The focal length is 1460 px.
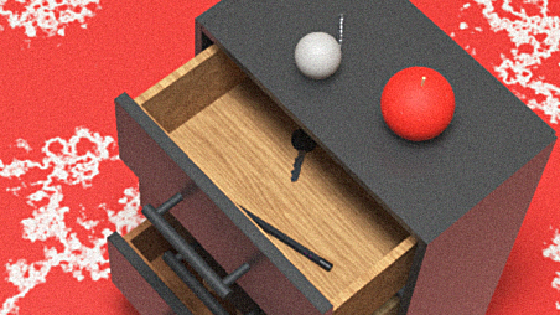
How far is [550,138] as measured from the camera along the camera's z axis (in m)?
1.225

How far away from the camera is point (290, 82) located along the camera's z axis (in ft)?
4.072

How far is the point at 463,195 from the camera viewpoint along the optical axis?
119.4 cm

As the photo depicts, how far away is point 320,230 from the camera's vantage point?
4.256 ft

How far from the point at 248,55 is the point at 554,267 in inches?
23.47

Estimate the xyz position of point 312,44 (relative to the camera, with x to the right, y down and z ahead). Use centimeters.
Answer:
(2.7, -9.5, 121.5)

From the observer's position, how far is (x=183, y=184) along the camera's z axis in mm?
1225

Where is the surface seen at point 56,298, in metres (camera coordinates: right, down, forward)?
(-0.251, 0.158, 1.639)

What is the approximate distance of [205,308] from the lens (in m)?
1.504

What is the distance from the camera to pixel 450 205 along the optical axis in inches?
46.81

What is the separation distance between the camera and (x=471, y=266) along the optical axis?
1.334 meters

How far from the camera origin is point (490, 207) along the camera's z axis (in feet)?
4.035

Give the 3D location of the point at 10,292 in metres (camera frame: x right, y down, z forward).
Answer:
(-0.302, 0.151, 1.640)
